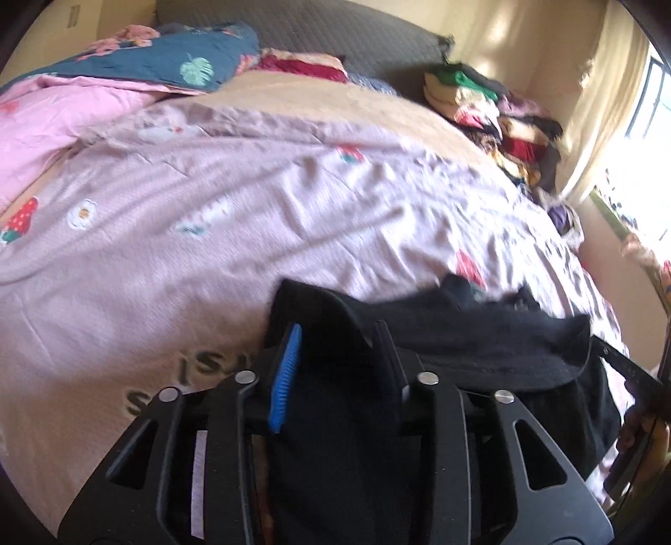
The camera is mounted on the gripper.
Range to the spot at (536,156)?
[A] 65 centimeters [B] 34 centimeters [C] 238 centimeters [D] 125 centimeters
D
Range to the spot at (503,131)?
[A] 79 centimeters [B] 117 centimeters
B
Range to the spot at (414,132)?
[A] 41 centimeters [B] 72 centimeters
B
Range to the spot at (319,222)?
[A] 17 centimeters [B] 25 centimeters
B
